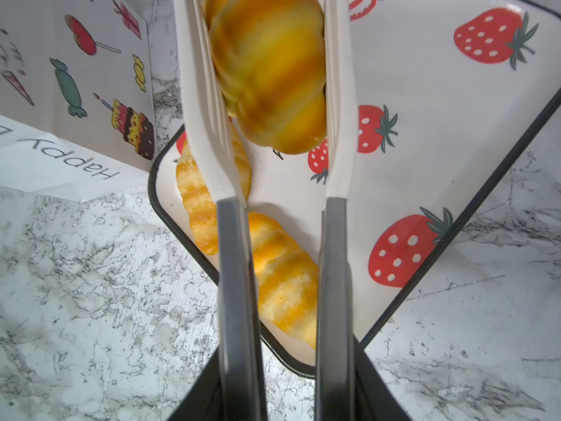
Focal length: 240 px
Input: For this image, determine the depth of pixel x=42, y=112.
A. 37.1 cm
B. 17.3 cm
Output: B
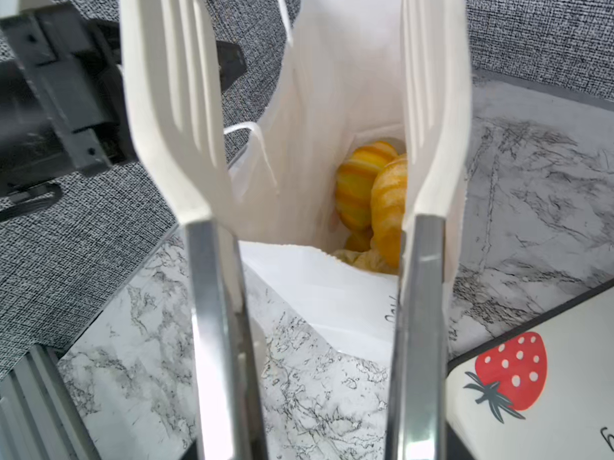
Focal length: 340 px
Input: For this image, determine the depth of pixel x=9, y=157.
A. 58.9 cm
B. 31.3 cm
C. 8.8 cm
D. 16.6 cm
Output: D
